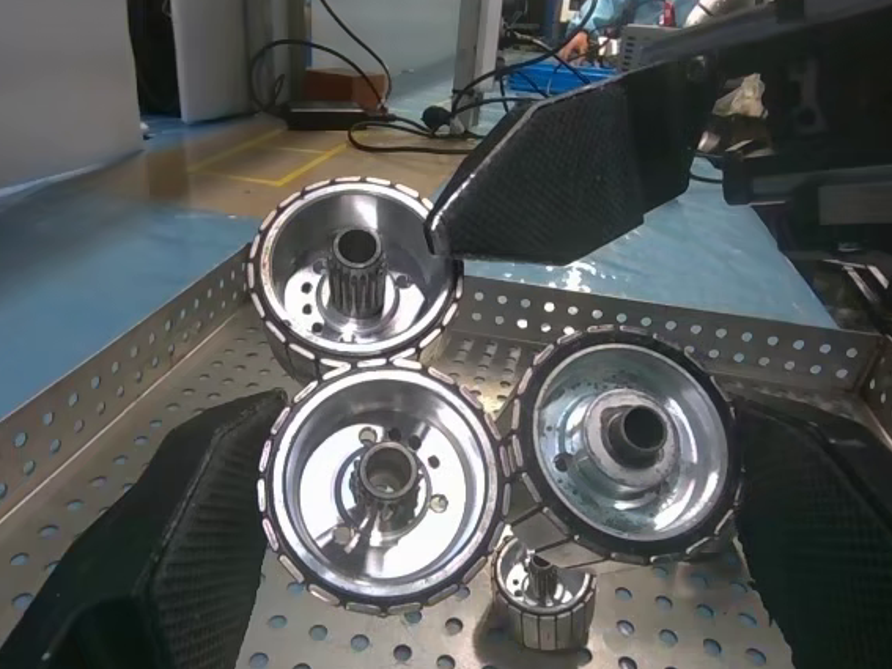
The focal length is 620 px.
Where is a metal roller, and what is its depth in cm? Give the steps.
Position in the image: (348, 284)
Endpoints: (250, 291), (442, 258)
Apparent size = √((442 − 250)² + (291 − 258)²) = 195 px
True size ≈ 3.2 cm
Depth = focal length × true size / apparent size = 620 × 3.2 / 195 = 10.2 cm
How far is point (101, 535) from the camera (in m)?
0.065
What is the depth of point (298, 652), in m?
0.194
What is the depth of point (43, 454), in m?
0.250
